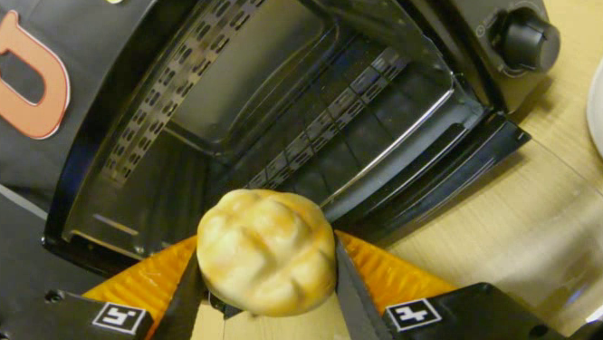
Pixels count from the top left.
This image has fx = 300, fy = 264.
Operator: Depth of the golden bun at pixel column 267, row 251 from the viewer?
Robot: 11.2 cm
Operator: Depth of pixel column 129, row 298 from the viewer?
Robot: 7.6 cm
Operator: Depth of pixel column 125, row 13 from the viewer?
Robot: 39.0 cm
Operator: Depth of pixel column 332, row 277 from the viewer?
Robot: 11.7 cm
